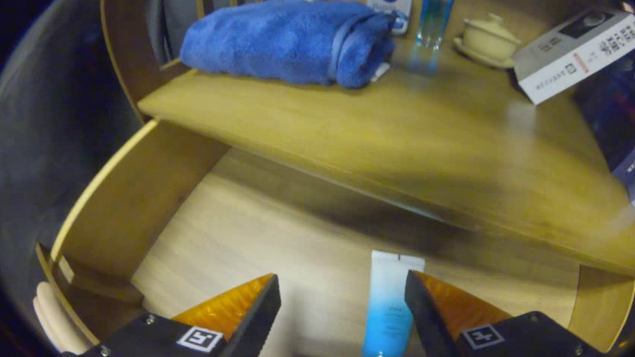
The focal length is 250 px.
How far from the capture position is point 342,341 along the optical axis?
0.150 meters

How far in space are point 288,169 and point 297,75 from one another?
0.126m

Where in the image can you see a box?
(578,54)

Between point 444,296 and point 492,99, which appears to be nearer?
point 444,296

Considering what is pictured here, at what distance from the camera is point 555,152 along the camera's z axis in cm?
12.2

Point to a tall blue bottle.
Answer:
(437, 5)

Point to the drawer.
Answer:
(106, 205)

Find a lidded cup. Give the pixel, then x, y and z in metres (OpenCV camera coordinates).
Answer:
(488,39), at (0.184, -0.185, 0.184)

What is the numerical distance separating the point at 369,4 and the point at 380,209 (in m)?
0.298

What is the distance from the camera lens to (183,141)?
0.684 feet

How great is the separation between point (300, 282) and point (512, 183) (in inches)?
6.80

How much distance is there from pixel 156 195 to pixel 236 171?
0.092 meters

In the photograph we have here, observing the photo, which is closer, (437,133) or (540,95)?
(437,133)

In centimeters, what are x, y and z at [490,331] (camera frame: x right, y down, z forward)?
(5.8, 6.2, 5.3)

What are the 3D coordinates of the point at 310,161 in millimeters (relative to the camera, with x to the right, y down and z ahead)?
(-3, -9, 118)

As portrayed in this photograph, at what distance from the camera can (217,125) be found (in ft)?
0.458

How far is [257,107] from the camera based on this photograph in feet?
0.487

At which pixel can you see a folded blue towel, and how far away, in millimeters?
(288,39), 131 millimeters

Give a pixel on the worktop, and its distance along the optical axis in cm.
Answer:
[386, 130], 13.2 cm

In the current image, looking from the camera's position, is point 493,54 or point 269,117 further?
point 493,54

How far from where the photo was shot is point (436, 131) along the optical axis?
13.1 cm

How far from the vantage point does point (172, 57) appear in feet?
1.522

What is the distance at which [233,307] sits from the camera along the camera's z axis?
0.317 feet
